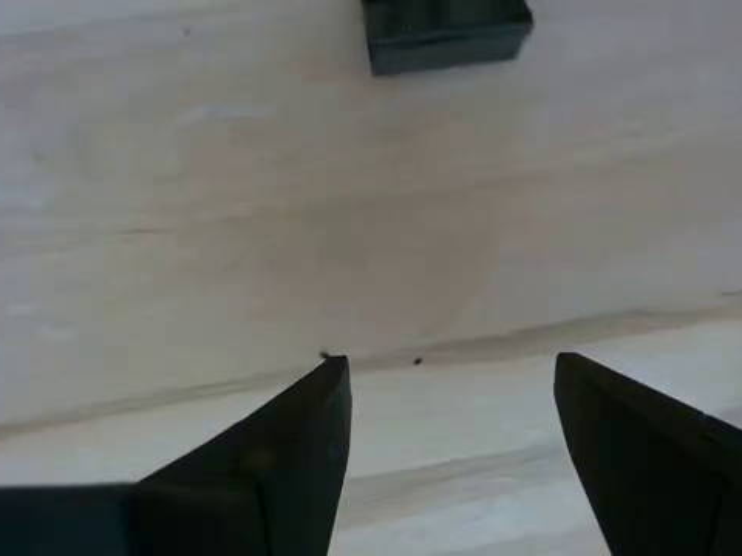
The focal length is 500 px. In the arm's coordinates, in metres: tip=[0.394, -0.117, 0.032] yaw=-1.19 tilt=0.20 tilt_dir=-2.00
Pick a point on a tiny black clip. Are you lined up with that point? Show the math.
Tiny black clip: pixel (445, 36)
Going straight down, the gripper lands at: (425, 297)
Error right in the picture ≈ 0.002 m
Error up in the picture ≈ 0.065 m
Picture right, in the arm's axes = (cos(yaw), sin(yaw)) = (cos(-1.19), sin(-1.19)) = (0.372, -0.928)
Picture up, in the arm's axes = (-sin(yaw), cos(yaw)) = (0.928, 0.372)
Move = error right × picture right + error up × picture up = 0.002 × (0.372, -0.928) + 0.065 × (0.928, 0.372) = (0.061, 0.022) m
Goal = tip + move = (0.394, -0.117) + (0.061, 0.022) = (0.455, -0.095) m
Distance to move = √(0.061² + 0.022²) = 0.065 m
Lined up (within 0.02 m)? 0.065 ≥ 0.02, so no
